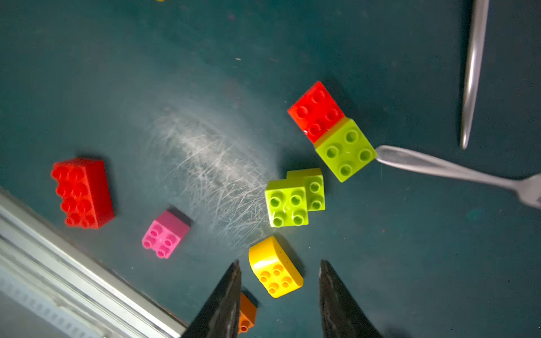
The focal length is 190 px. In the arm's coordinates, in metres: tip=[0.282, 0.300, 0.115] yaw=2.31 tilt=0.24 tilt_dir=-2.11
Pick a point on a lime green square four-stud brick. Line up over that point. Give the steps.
Lime green square four-stud brick: at (345, 149)
Spot straight below the gripper: (280, 219)
Offset right in the picture ~ 0.044 m
Offset up in the picture ~ 0.051 m
Picture right, in the arm's axes = (cos(yaw), sin(yaw)) = (cos(2.31), sin(2.31)) = (-0.674, 0.739)
Picture up, in the arm's axes = (-sin(yaw), cos(yaw)) = (-0.739, -0.674)
Move = offset right * picture right + offset up * picture up = 0.044 * (-0.674, 0.739) + 0.051 * (-0.739, -0.674) = (-0.067, -0.002) m
Goal = tip + move = (0.282, 0.300) + (-0.067, -0.002) = (0.215, 0.298) m
Distance to move = sqrt((-0.067)**2 + (-0.002)**2) = 0.067 m
Lined up before moving (within 0.02 m)? 0.067 >= 0.02, so no
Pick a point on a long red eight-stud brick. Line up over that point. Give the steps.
Long red eight-stud brick: at (83, 193)
Spot straight below the gripper: (280, 219)
Offset right in the picture ~ -0.193 m
Offset up in the picture ~ 0.003 m
Picture right, in the arm's axes = (cos(yaw), sin(yaw)) = (cos(2.31), sin(2.31)) = (-0.674, 0.739)
Picture up, in the arm's axes = (-sin(yaw), cos(yaw)) = (-0.739, -0.674)
Move = offset right * picture right + offset up * picture up = -0.193 * (-0.674, 0.739) + 0.003 * (-0.739, -0.674) = (0.128, -0.145) m
Goal = tip + move = (0.282, 0.300) + (0.128, -0.145) = (0.410, 0.155) m
Distance to move = sqrt(0.128**2 + (-0.145)**2) = 0.193 m
Lined up before moving (within 0.02 m)? 0.193 >= 0.02, so no
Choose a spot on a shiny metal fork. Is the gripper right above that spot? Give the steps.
Shiny metal fork: at (438, 168)
Spot straight below the gripper: (280, 219)
Offset right in the picture ~ 0.134 m
Offset up in the picture ~ 0.032 m
Picture right, in the arm's axes = (cos(yaw), sin(yaw)) = (cos(2.31), sin(2.31)) = (-0.674, 0.739)
Picture up, in the arm's axes = (-sin(yaw), cos(yaw)) = (-0.739, -0.674)
Move = offset right * picture right + offset up * picture up = 0.134 * (-0.674, 0.739) + 0.032 * (-0.739, -0.674) = (-0.114, 0.077) m
Goal = tip + move = (0.282, 0.300) + (-0.114, 0.077) = (0.168, 0.377) m
Distance to move = sqrt((-0.114)**2 + 0.077**2) = 0.138 m
Lined up (within 0.02 m)? 0.138 >= 0.02, so no
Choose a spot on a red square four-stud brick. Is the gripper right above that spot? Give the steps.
Red square four-stud brick: at (316, 110)
Spot straight below the gripper: (280, 219)
Offset right in the picture ~ 0.024 m
Offset up in the picture ~ 0.077 m
Picture right, in the arm's axes = (cos(yaw), sin(yaw)) = (cos(2.31), sin(2.31)) = (-0.674, 0.739)
Picture up, in the arm's axes = (-sin(yaw), cos(yaw)) = (-0.739, -0.674)
Move = offset right * picture right + offset up * picture up = 0.024 * (-0.674, 0.739) + 0.077 * (-0.739, -0.674) = (-0.073, -0.034) m
Goal = tip + move = (0.282, 0.300) + (-0.073, -0.034) = (0.209, 0.266) m
Distance to move = sqrt((-0.073)**2 + (-0.034)**2) = 0.081 m
Lined up (within 0.02 m)? 0.081 >= 0.02, so no
